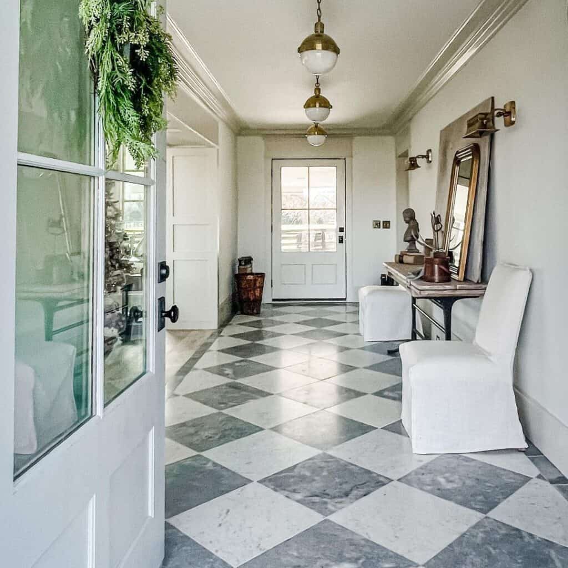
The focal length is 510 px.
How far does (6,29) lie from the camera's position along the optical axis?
0.77 metres

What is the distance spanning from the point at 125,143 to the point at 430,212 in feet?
14.6

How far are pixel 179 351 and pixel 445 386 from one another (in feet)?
9.63

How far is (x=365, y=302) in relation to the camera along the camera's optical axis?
5.16 m

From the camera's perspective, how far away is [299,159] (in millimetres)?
7707

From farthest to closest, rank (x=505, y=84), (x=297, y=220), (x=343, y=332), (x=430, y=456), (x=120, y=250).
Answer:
(x=297, y=220)
(x=343, y=332)
(x=505, y=84)
(x=430, y=456)
(x=120, y=250)

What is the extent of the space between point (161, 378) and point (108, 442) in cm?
44

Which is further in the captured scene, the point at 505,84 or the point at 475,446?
the point at 505,84

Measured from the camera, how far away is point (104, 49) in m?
1.11

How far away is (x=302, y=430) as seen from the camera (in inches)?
115

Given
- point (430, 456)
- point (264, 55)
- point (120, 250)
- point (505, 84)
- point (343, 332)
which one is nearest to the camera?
point (120, 250)

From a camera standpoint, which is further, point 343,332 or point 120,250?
point 343,332

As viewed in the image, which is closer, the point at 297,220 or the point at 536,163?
the point at 536,163

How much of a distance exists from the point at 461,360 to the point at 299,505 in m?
1.13

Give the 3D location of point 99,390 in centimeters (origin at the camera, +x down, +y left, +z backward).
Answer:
(25, 43, -119)

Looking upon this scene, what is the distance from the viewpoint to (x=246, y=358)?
4613mm

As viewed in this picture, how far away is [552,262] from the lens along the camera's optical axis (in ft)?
8.40

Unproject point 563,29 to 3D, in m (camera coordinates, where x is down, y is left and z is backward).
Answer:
(-1.21, -1.33, -2.45)

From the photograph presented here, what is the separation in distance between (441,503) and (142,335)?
4.67 ft

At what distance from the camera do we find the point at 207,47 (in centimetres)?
411

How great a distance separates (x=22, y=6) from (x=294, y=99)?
5117mm

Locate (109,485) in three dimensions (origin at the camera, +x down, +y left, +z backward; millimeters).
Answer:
(482, 417, -1229)

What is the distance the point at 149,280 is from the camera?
1.55m
